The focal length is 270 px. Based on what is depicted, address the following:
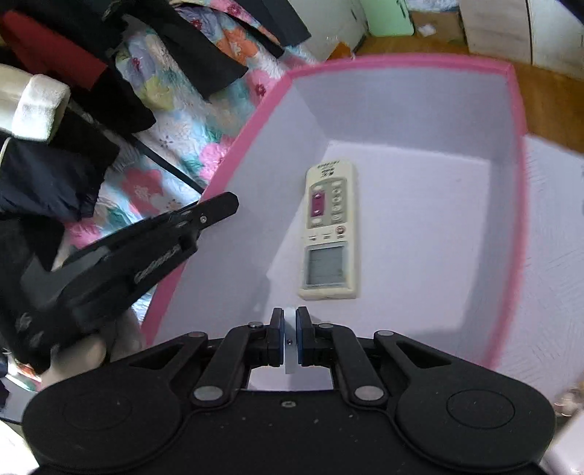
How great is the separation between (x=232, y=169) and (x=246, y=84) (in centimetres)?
77.2

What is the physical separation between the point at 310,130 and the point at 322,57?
1.258m

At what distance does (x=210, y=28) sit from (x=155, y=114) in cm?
37.5

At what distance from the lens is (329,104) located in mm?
238

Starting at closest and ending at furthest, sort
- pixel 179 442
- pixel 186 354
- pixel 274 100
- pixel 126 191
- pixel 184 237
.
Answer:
1. pixel 179 442
2. pixel 186 354
3. pixel 184 237
4. pixel 274 100
5. pixel 126 191

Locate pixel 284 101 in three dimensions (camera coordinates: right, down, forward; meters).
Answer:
(-0.005, -0.143, 0.229)

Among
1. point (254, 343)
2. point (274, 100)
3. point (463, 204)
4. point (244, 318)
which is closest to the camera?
point (254, 343)

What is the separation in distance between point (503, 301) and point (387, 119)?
186 millimetres

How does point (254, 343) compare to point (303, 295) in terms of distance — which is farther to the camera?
point (303, 295)

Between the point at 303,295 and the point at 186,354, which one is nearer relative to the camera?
the point at 186,354

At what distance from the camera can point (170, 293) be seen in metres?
0.191

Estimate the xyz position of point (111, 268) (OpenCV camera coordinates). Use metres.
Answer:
(-0.092, 0.008, 0.118)

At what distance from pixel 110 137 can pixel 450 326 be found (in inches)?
28.18

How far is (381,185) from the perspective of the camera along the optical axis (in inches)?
9.63

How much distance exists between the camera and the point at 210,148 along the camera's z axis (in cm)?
70.2

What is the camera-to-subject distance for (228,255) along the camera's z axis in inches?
9.03

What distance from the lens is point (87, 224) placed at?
1.912 ft

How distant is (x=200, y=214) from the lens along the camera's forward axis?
0.594 ft

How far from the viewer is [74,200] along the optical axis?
1.105 ft

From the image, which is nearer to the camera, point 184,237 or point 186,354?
point 186,354

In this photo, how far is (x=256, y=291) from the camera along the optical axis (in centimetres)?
26.6

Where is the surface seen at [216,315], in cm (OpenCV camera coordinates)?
(-6.5, 5.5, 23.0)

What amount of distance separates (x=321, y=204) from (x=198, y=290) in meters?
0.136
